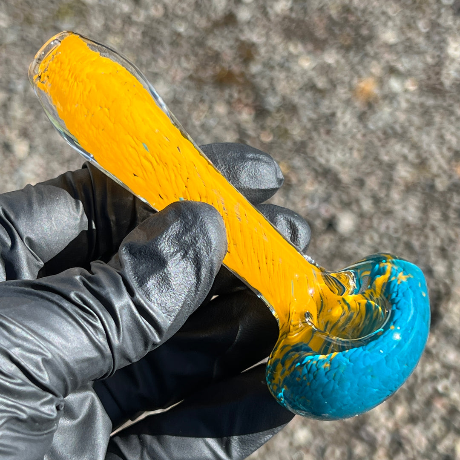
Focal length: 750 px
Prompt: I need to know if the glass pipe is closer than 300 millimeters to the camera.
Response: Yes

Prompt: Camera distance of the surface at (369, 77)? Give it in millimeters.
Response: Looks like 222 millimeters.

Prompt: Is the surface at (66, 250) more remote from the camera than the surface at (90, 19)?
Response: No

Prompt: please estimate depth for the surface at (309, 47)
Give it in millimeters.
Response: It's 223 millimeters away.

